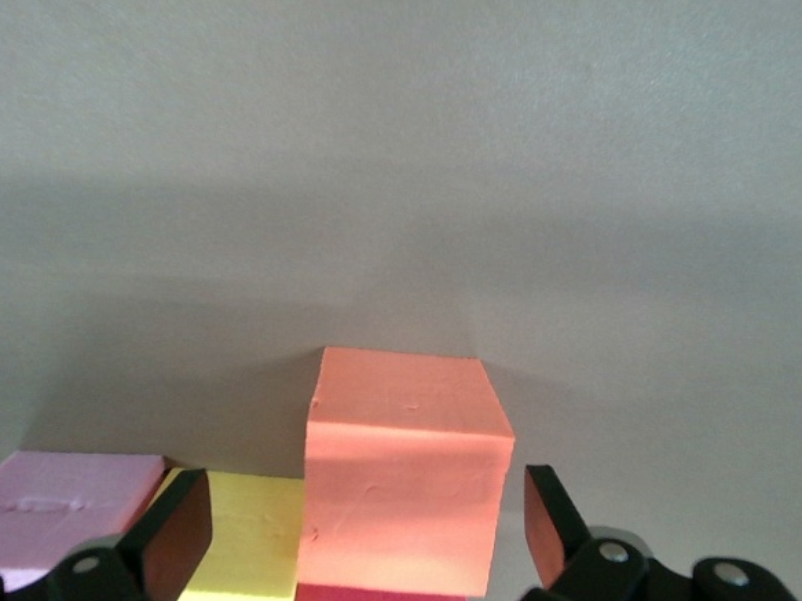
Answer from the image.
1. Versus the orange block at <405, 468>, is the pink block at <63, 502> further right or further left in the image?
left
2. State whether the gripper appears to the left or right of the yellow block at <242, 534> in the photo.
right
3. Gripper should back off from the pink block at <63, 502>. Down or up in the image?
up
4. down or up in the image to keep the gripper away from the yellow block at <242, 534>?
up
